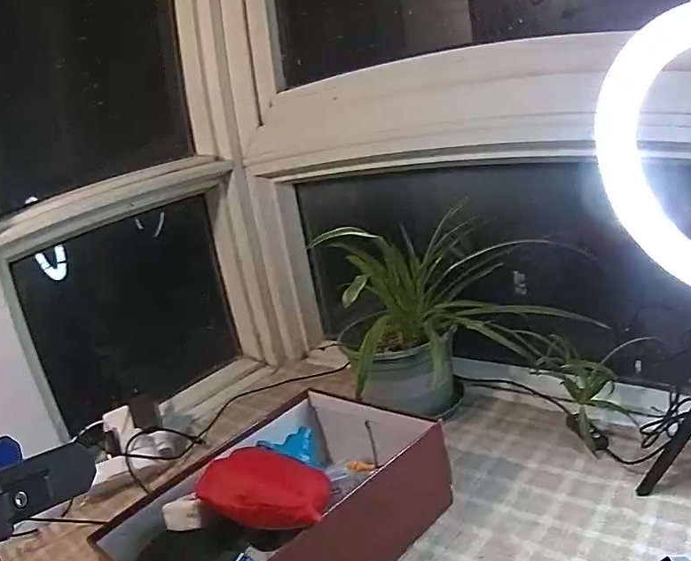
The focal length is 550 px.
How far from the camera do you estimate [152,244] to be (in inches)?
33.14

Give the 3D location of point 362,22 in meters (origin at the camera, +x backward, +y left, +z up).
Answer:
(-0.699, -0.007, 0.359)

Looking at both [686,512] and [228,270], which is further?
[228,270]

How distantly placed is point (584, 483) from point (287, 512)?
1.027 feet

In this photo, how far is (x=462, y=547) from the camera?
45.1cm

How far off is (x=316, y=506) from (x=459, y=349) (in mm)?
444

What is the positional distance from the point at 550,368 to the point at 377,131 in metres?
0.371

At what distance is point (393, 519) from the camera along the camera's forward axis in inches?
17.52

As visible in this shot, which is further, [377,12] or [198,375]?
[198,375]

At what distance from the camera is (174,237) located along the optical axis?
87.2 cm

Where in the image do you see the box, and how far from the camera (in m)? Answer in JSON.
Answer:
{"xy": [353, 556], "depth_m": 0.409}

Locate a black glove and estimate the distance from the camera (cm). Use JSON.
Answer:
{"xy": [174, 556], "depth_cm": 40.3}

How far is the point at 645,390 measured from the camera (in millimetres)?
599

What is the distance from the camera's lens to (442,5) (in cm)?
61.6

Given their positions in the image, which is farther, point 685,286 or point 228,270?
point 228,270

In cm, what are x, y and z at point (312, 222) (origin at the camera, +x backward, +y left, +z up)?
(-91.6, 5.6, 9.7)

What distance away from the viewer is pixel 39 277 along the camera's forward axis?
2.301 ft

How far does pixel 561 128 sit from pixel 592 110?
4.1cm

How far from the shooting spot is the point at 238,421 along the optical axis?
31.60 inches
